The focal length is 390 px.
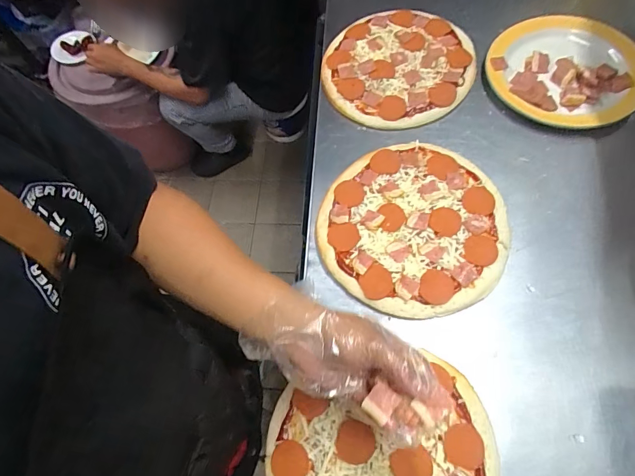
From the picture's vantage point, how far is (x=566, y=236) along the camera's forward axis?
57.0 centimetres

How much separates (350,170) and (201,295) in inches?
12.89

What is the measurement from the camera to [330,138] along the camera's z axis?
677 mm

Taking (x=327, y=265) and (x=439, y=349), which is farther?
(x=327, y=265)

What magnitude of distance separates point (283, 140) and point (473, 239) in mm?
1344

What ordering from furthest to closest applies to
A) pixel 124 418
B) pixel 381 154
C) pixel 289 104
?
pixel 289 104
pixel 381 154
pixel 124 418

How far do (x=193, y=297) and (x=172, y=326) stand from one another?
1.32 inches

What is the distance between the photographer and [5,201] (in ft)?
0.689

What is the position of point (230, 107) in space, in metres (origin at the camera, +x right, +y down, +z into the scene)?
(-0.305, -0.456, 1.372)

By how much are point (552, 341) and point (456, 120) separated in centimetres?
37.1

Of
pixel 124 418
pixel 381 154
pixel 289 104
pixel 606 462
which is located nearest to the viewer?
pixel 124 418

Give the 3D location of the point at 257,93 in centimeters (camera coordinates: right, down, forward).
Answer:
(-21.9, -53.1, 144.5)

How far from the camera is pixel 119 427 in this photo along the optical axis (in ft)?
0.894

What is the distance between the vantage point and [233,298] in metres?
0.373

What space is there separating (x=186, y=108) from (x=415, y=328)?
1.137 metres

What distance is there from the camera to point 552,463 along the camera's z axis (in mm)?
447

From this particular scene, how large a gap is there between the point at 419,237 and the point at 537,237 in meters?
0.180

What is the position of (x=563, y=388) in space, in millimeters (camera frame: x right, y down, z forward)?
(297, 182, 475)

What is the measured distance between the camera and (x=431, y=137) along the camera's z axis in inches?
25.56

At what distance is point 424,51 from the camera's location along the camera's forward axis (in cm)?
70.1

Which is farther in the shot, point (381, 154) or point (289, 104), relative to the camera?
point (289, 104)

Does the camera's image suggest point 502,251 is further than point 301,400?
Yes

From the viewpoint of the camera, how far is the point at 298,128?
1.638 meters
